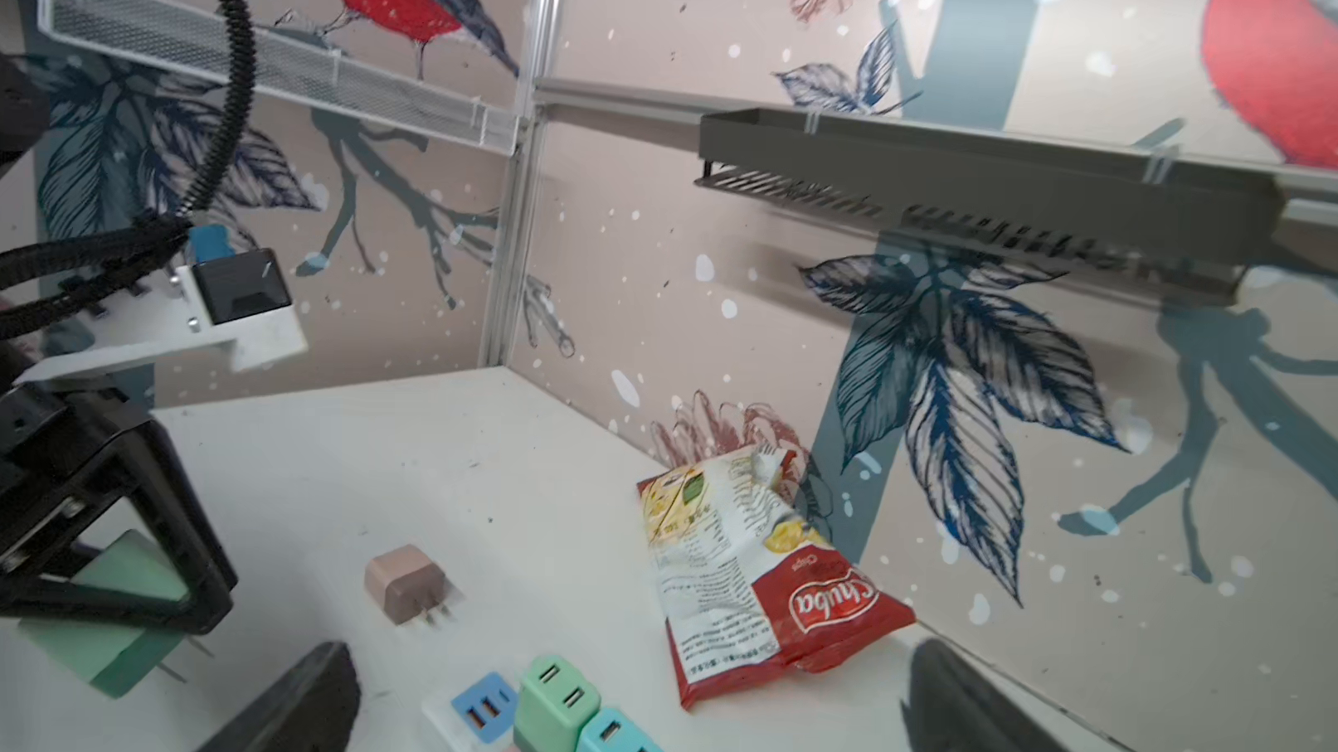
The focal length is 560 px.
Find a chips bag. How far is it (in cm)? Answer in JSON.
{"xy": [769, 607], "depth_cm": 42.6}
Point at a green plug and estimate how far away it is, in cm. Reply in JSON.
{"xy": [559, 700], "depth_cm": 28.3}
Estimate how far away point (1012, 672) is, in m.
0.53
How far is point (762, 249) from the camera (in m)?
0.68
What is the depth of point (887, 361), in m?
0.60
